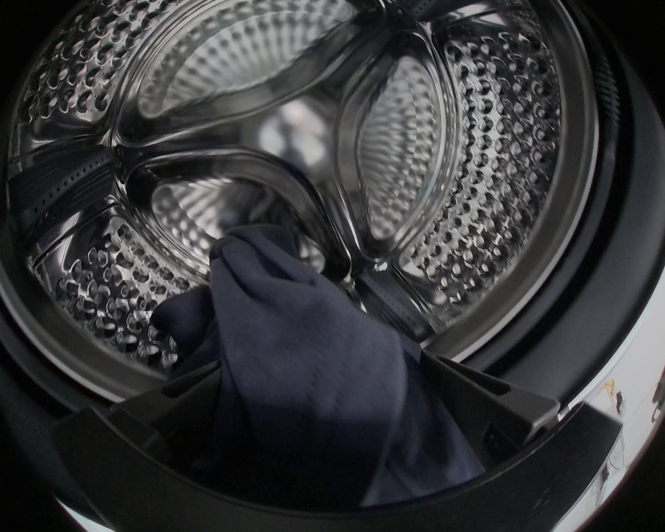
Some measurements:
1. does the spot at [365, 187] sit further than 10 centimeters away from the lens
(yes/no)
Yes.
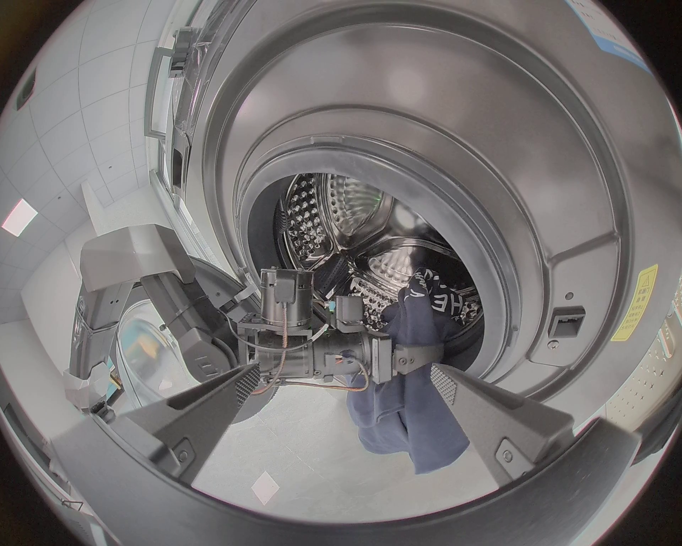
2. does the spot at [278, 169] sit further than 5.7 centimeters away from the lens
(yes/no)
Yes.
